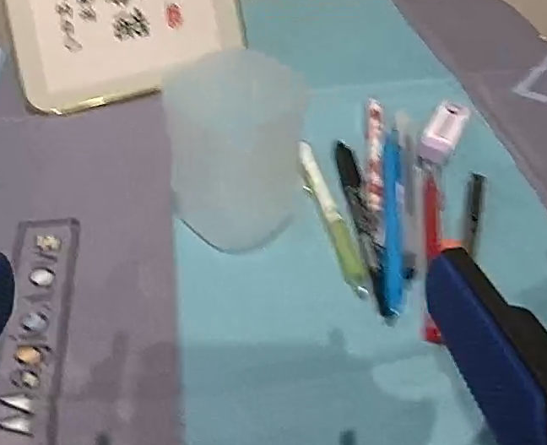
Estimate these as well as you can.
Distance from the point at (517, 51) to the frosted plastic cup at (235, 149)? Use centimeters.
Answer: 37.5 cm
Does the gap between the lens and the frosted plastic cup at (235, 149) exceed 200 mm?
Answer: Yes
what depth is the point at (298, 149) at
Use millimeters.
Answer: 281 mm
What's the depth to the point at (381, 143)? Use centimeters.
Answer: 36.7 cm
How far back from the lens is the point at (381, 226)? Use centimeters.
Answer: 31.8 cm
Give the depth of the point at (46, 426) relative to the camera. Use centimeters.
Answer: 22.4 cm
